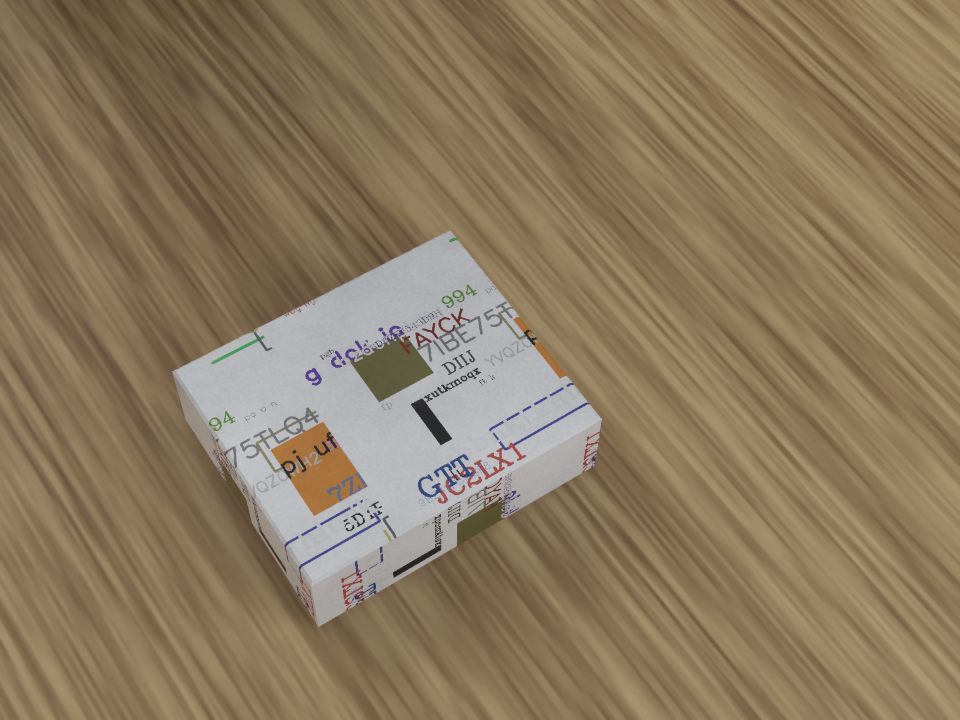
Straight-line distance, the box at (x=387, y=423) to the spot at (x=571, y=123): 13.7 cm.
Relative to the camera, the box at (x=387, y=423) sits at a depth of 39.9 cm.
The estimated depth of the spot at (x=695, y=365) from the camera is 44.1 cm.
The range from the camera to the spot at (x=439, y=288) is 42.2 cm.
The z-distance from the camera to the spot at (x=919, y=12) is 51.7 cm.
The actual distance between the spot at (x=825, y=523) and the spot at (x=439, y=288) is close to 12.0 cm.
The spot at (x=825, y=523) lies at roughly 41.5 cm from the camera.
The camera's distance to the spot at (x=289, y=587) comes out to 40.2 cm.
